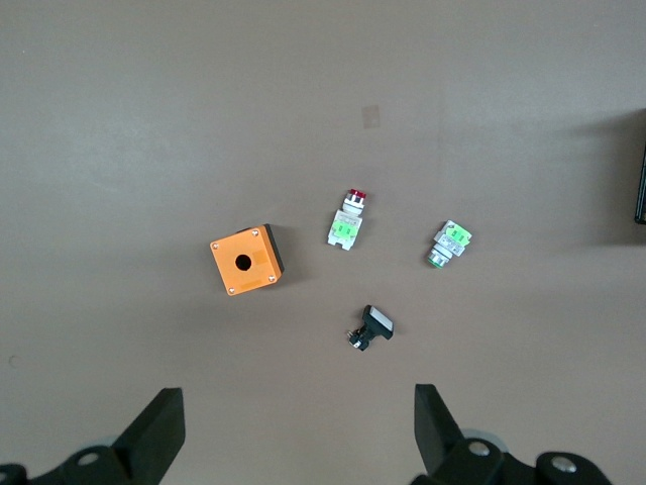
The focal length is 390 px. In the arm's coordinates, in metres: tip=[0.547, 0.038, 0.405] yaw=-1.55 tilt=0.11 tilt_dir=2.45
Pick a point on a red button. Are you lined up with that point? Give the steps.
Red button: pixel (346, 220)
Spot straight below the gripper: (339, 243)
Error right in the picture ≈ 0.012 m
Error up in the picture ≈ 0.032 m
Picture right, in the arm's axes = (cos(yaw), sin(yaw)) = (cos(-1.55), sin(-1.55)) = (0.021, -1.000)
Picture up, in the arm's axes = (-sin(yaw), cos(yaw)) = (1.000, 0.021)
Move = error right × picture right + error up × picture up = 0.012 × (0.021, -1.000) + 0.032 × (1.000, 0.021) = (0.032, -0.011) m
Goal = tip + move = (0.547, 0.038) + (0.032, -0.011) = (0.579, 0.027) m
Length of the move = √(0.032² + (-0.011)²) = 0.034 m
Lined up (within 0.02 m)? 0.034 ≥ 0.02, so no
